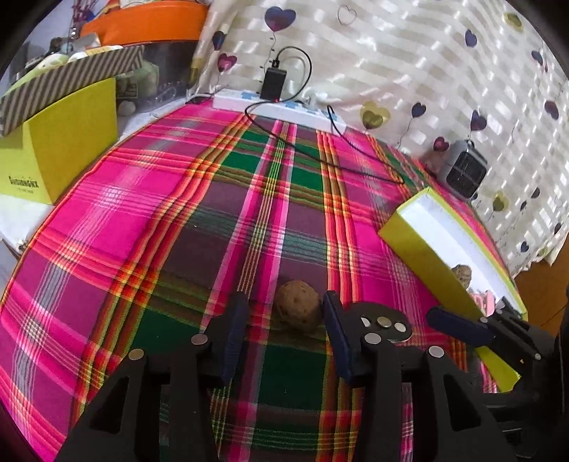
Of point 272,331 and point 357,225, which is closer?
point 272,331

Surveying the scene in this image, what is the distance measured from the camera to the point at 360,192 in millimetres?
253

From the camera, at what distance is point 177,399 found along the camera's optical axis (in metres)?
0.046

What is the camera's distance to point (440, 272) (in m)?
0.163

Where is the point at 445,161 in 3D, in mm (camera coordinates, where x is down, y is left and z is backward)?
(-185, -372, -380)

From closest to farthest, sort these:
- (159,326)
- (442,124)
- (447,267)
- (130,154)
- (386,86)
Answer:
(159,326) → (447,267) → (130,154) → (386,86) → (442,124)

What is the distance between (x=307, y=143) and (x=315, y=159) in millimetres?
53

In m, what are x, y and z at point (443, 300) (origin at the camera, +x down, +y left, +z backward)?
(0.058, -0.156, -0.168)

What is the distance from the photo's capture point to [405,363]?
0.214 ft

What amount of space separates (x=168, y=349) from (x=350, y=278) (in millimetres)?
136

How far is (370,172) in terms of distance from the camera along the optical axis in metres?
0.308

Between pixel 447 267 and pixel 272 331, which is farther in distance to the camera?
pixel 447 267

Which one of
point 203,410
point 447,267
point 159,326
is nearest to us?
point 203,410

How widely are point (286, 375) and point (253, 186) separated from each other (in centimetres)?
16.4

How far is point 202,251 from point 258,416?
11.2 cm

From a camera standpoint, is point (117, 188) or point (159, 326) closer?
point (159, 326)

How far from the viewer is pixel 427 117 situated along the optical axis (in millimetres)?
382

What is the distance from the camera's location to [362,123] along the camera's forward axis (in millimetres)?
441

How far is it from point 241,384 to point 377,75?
0.545 meters

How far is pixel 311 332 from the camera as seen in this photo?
128mm

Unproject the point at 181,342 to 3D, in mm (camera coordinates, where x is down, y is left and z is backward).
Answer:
(56, 58, -104)

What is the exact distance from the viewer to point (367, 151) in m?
0.377

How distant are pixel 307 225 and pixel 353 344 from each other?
12.6cm
